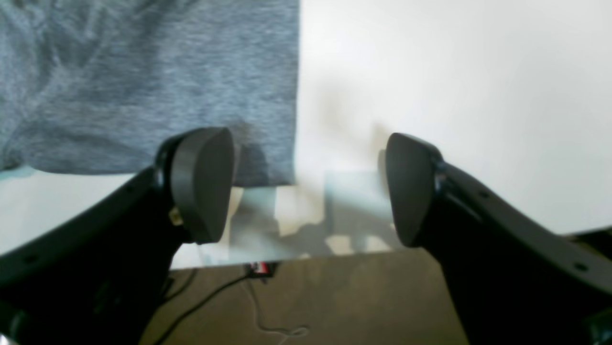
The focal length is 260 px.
The spot at 412,80 has a depth from the camera of 5.8 inches.
The spot at 340,286 has a depth from the camera of 39.5 inches.
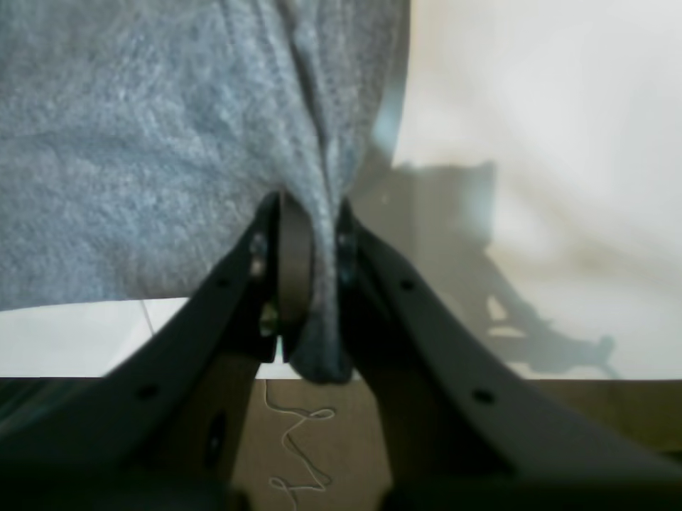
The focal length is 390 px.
The spot at 406,61 has a depth from the camera of 5.5 inches.
The spot at 335,253 has a depth from the camera of 3.7 inches.
